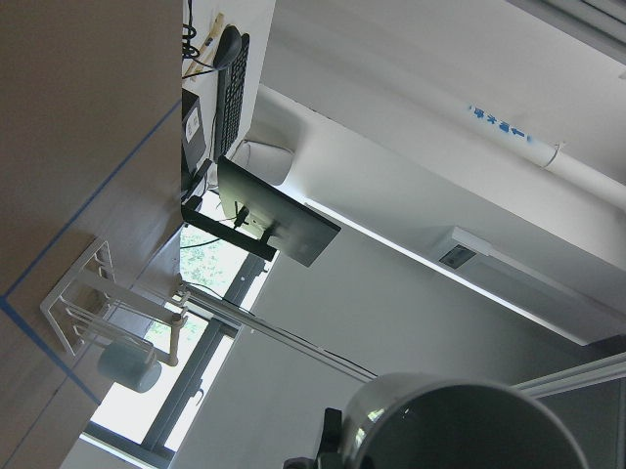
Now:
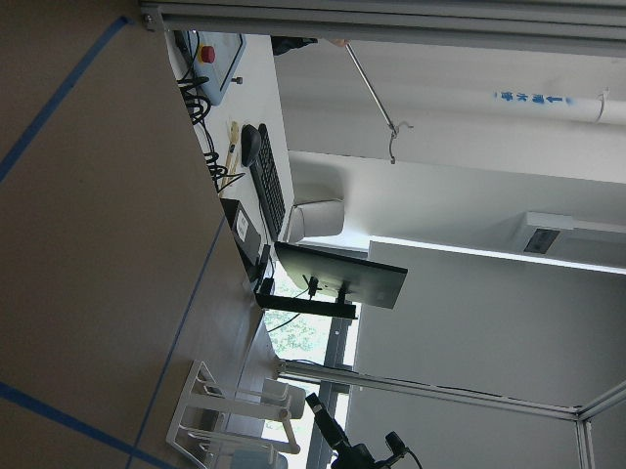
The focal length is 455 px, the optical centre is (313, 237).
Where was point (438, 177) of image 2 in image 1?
[391, 164]
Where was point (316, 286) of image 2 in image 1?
[244, 219]
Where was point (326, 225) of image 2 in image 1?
[269, 171]
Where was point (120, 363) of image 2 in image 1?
[17, 200]
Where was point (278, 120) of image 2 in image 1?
[263, 40]
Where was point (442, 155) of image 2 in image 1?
[402, 145]
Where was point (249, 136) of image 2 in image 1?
[230, 39]
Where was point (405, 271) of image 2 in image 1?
[337, 228]
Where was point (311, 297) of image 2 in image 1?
[235, 227]
